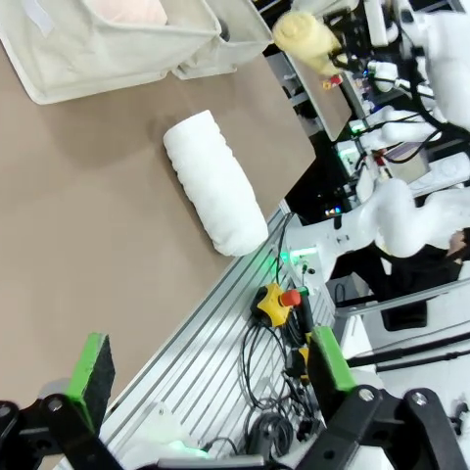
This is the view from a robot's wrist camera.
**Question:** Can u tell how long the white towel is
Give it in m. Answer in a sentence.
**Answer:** From one end to the other, the white towel is roughly 0.206 m.

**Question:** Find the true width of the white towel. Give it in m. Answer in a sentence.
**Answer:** Measured across, the white towel comes to 0.085 m.

